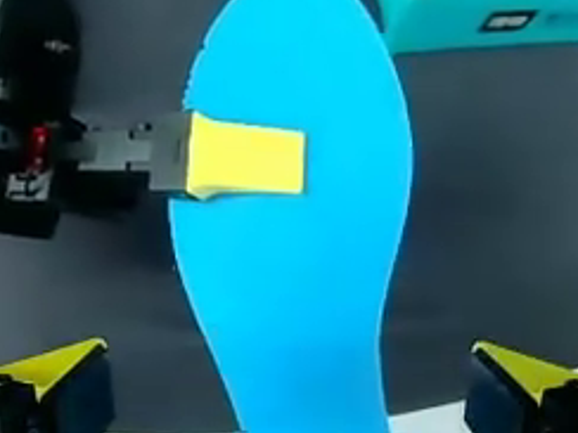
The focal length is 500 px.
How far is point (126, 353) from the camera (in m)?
0.540
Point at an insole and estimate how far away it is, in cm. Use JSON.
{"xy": [285, 273], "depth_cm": 17.2}
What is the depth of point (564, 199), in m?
0.537
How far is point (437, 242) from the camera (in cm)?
53.9
